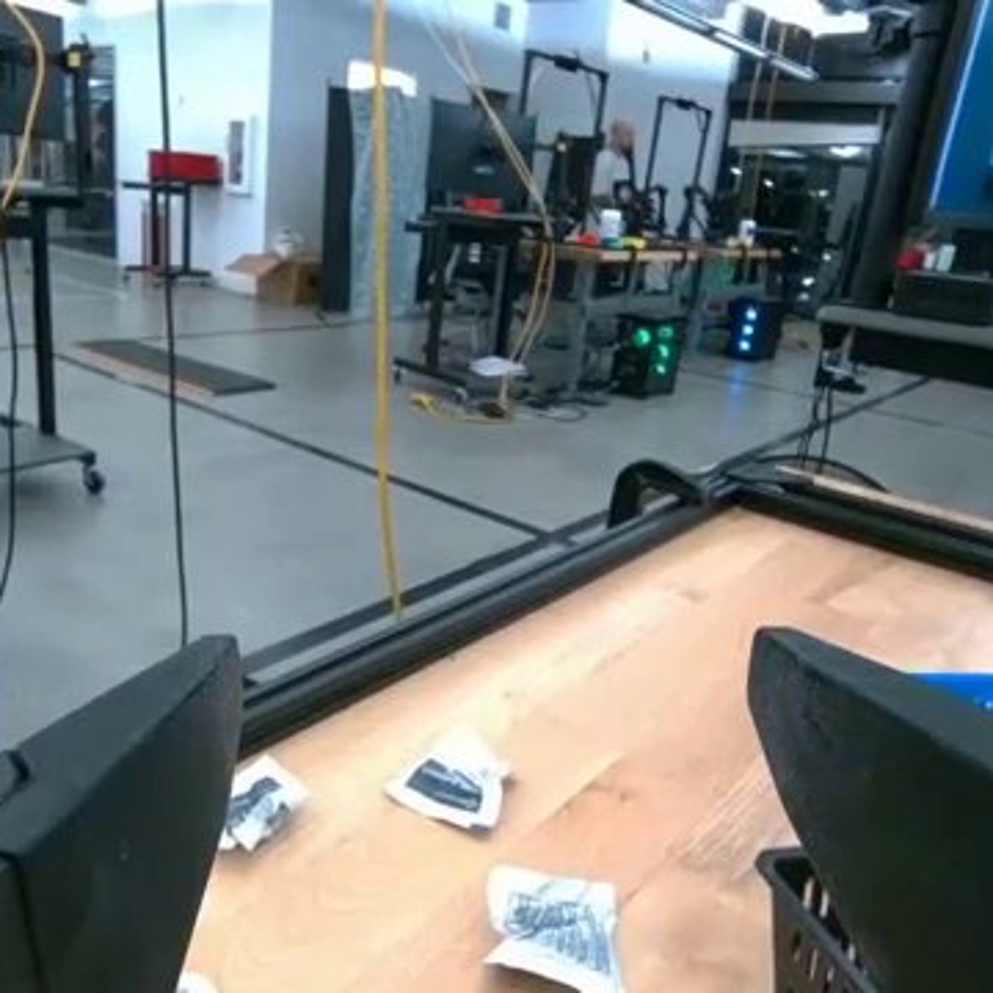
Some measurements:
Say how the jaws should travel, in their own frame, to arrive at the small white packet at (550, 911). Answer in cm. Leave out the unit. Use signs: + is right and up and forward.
[4, -18, 15]
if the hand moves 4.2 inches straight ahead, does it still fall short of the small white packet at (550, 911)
yes
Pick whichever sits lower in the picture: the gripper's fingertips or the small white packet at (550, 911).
the small white packet at (550, 911)
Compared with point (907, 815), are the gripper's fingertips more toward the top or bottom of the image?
top
